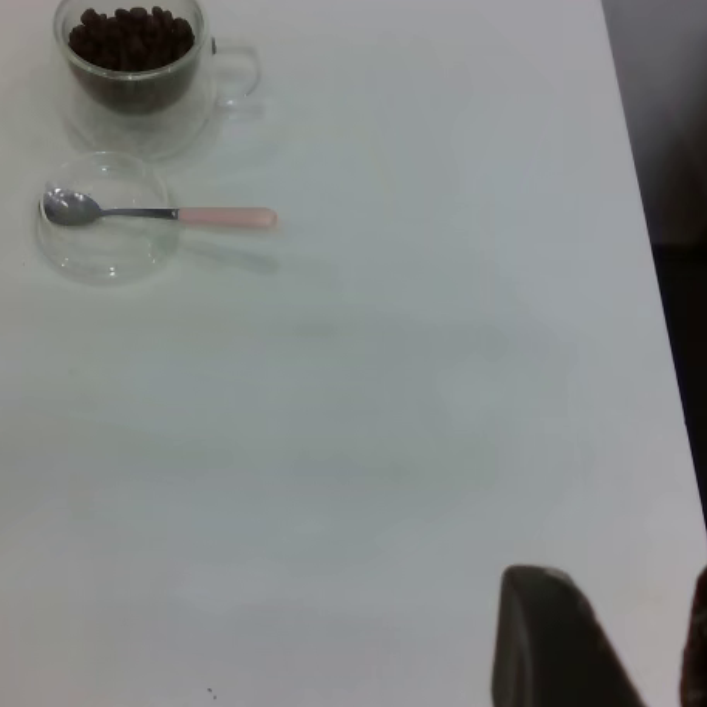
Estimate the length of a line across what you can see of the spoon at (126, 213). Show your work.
True size ≈ 13.6 cm
Endpoints: (42, 205), (271, 227)
Size in pixels = √((271 − 42)² + (227 − 205)²) = 230 px
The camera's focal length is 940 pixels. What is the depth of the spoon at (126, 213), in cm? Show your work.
Distance from the camera = focal length × true size ÷ size in pixels = 940 × 13.6 ÷ 230 = 55.6 cm
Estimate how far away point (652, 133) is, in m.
0.890
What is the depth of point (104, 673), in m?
0.438
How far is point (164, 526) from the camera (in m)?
0.472
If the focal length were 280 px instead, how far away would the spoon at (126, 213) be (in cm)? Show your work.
Distance from the camera = focal length × true size ÷ size in pixels = 280 × 13.6 ÷ 230 = 16.6 cm
